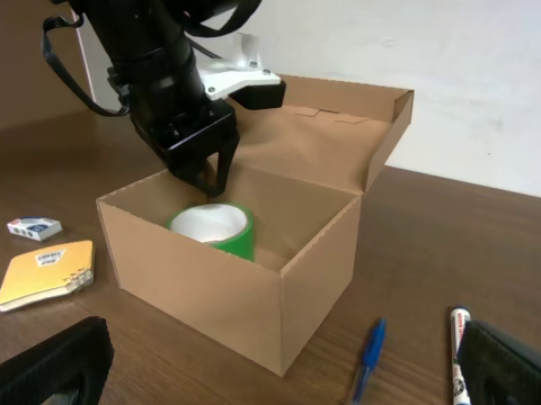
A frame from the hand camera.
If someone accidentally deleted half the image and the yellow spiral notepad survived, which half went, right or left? right
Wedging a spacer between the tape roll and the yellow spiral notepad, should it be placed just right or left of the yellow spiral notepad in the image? right
